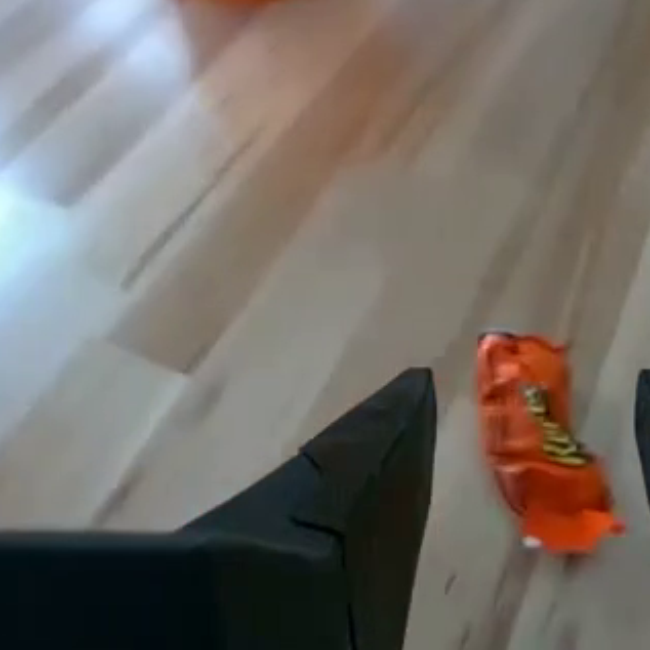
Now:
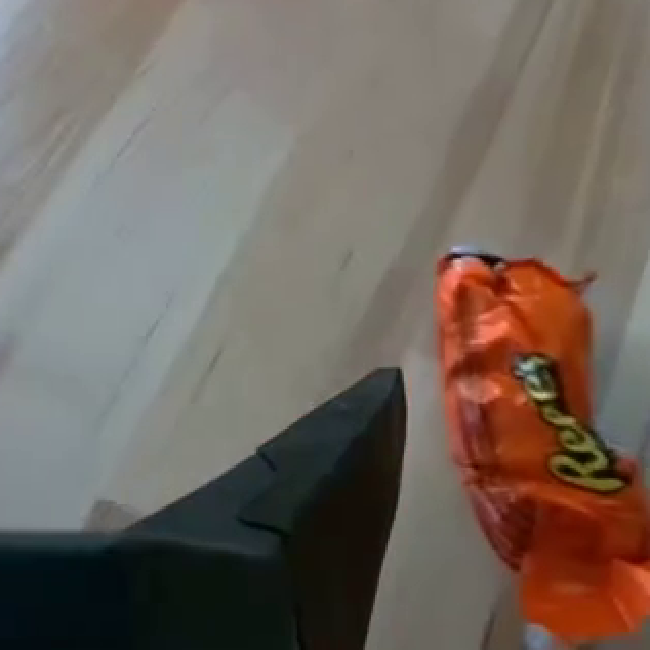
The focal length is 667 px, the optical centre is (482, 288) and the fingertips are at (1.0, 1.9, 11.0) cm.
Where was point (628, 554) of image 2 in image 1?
[592, 505]
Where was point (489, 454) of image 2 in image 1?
[504, 446]
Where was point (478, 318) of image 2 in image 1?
[500, 368]
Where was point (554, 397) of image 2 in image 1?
[544, 411]
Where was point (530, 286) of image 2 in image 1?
[531, 349]
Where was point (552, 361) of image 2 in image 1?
[543, 391]
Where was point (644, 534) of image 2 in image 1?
[602, 493]
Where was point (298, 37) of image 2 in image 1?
[393, 211]
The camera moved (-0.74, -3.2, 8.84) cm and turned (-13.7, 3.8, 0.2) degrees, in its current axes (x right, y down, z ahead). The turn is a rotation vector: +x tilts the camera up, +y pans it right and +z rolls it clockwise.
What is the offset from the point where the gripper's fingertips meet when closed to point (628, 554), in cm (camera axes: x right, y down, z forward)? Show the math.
Match in image 1: (592, 505)
Lens distortion: small
Without the rotation = (592, 505) rotated by (13.7, -3.8, -0.2) degrees = (543, 337)
Disparity in y = 337 - 554 = -217 px
Pixels from centre = 337 - 288 = 49 px
Depth = (focal length * move down - pixels from centre * move ahead) / disparity = (667 * (-3.2) - 49 * 8.84) / (-217) = (-2134.4 - 433.16) / (-217) = -2567.56 / (-217) = 11.8 cm
Right of the camera = (x - centre x) * depth / focal length = (628 - 482) * 11.8 / 667 = 2.6 cm
Down from the camera = (y - centre y) * depth / focal length = (554 - 288) * 11.8 / 667 = 4.7 cm
From the fingertips = (right, down, depth) - fingertips = (2.6, 4.7, 11.8) - (1.0, 1.9, 11.0) = (1.6, 2.8, 0.8) cm
Between the fingers? no
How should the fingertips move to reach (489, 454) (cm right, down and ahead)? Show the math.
Match in image 1: (504, 446)
Lens distortion: small
Without the rotation = (504, 446) rotated by (13.7, -3.8, -0.2) degrees = (460, 284)
Disparity in y = 284 - 454 = -170 px
Pixels from centre = 284 - 288 = -4 px
Depth = (focal length * move down - pixels from centre * move ahead) / disparity = (667 * (-3.2) - (-4) * 8.84) / (-170) = (-2134.4 - (-35.36)) / (-170) = -2099.04 / (-170) = 12.3 cm
Right of the camera = (x - centre x) * depth / focal length = (489 - 482) * 12.3 / 667 = 0.1 cm
Down from the camera = (y - centre y) * depth / focal length = (454 - 288) * 12.3 / 667 = 3.1 cm
From the fingertips = (right, down, depth) - fingertips = (0.1, 3.1, 12.3) - (1.0, 1.9, 11.0) = (-0.9, 1.2, 1.3) cm
Between the fingers? maybe
